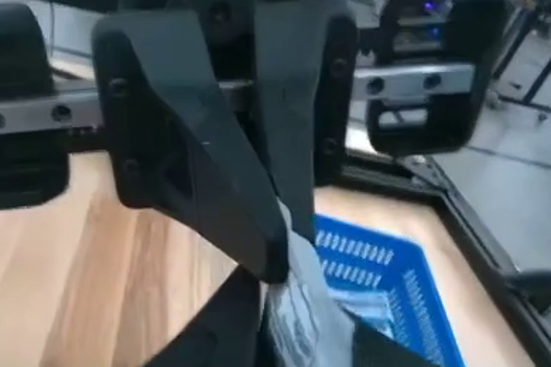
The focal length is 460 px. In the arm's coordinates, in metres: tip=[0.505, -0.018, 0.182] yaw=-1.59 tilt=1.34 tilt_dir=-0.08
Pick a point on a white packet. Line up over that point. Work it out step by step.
White packet: pixel (301, 318)
Spot straight below the gripper: (263, 280)
Offset right in the image: about -0.001 m
Offset up in the image: about -0.027 m
Image right, in the arm's axes = (cos(yaw), sin(yaw)) = (cos(-1.59), sin(-1.59)) = (-0.019, -1.000)
Image up, in the arm's axes = (-sin(yaw), cos(yaw)) = (1.000, -0.019)
Move = offset right * image right + offset up * image up = -0.001 * (-0.019, -1.000) + (-0.027) * (1.000, -0.019) = (-0.027, 0.002) m
Goal = tip + move = (0.505, -0.018) + (-0.027, 0.002) = (0.478, -0.016) m
Distance to move = sqrt((-0.027)^2 + 0.002^2) = 0.027 m
Lined up before the move (within 0.02 m)? 0.027 >= 0.02, so no
